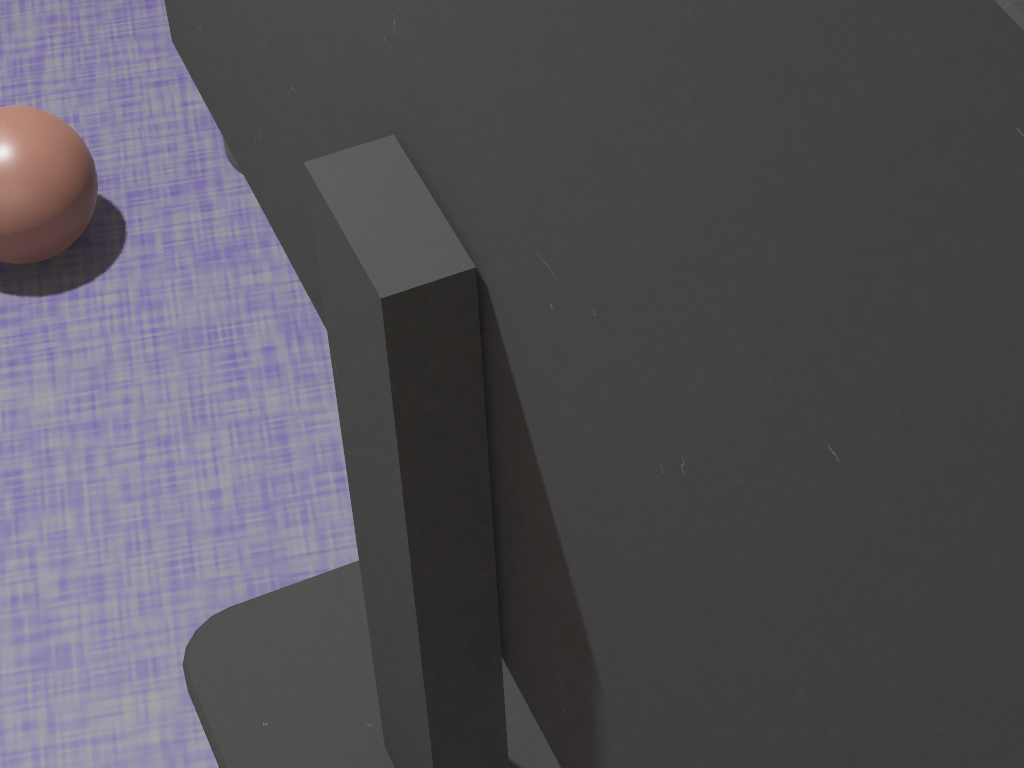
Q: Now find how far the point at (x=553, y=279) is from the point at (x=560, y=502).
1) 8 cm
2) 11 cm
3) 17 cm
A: 1)
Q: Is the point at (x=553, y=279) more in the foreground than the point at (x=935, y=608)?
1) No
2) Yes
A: 1)
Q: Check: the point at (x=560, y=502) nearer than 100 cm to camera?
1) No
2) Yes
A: 2)
